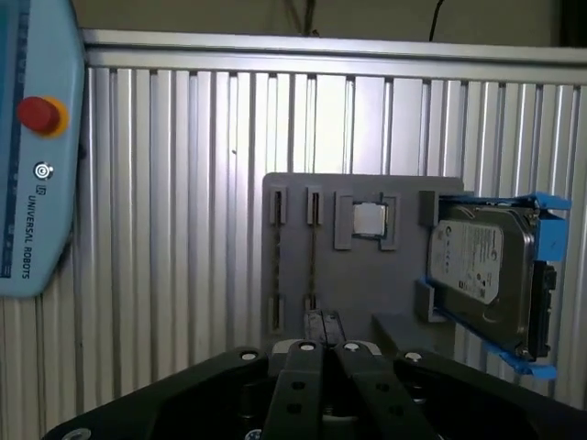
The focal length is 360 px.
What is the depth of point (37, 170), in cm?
33.4
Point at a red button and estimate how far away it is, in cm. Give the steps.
Location: (38, 114)
Endpoints: (31, 129), (46, 100)
Size in the image = sqrt((46 - 31)^2 + (129 - 100)^2) = 33 px
True size ≈ 2.9 cm
Depth = focal length * true size / size in the image = 360 * 2.9 / 33 = 31.6 cm
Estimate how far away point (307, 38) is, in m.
0.360
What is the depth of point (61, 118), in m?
0.331
